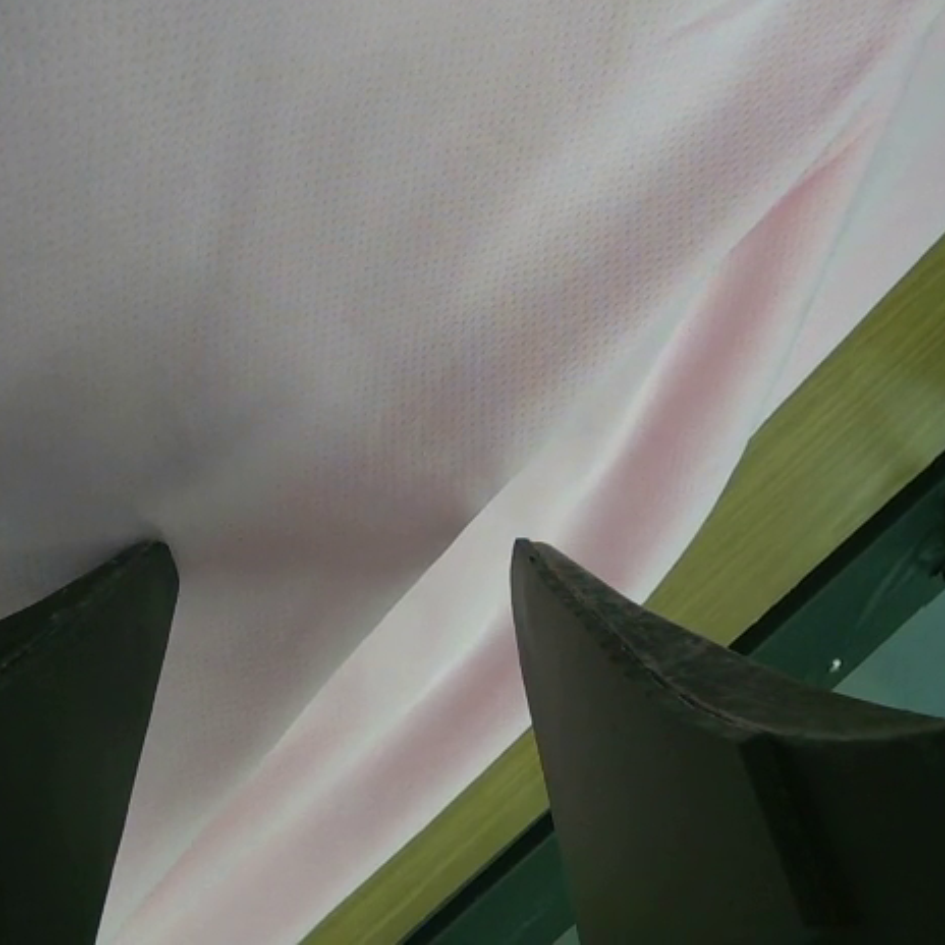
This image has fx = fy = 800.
Only counting the approach direction, the cloth at (339, 282) is forward of the fingertip plane by 1 inch.
